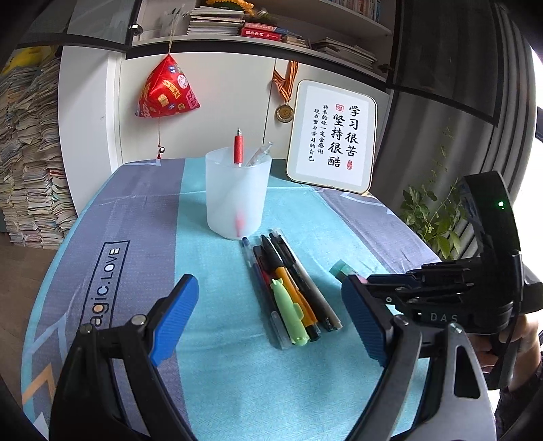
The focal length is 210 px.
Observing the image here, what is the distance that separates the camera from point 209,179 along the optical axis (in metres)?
0.223

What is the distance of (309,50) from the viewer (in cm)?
54.5

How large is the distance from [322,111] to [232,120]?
345 mm

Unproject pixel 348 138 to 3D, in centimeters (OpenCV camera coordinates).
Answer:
(16.7, -18.3, 41.1)

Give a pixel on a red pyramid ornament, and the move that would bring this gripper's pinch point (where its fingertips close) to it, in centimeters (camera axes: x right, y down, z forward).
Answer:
(168, 90), offset (-26.9, -37.3, 27.9)

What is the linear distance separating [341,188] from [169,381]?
0.437m

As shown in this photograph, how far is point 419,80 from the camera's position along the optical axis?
0.532 m

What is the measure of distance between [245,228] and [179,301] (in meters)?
0.172

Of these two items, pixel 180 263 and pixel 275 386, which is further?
pixel 180 263

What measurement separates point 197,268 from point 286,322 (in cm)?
10.9

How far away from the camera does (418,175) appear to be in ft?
2.262

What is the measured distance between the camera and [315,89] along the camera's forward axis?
391 mm

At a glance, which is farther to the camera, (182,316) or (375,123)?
(375,123)

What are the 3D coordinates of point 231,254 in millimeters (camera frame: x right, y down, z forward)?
(-47, 38, 233)

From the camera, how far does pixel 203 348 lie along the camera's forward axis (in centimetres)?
13.6

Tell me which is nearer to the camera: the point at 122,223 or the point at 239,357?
the point at 239,357

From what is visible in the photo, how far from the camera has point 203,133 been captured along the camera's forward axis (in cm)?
62.5

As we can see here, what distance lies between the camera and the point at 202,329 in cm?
15.0
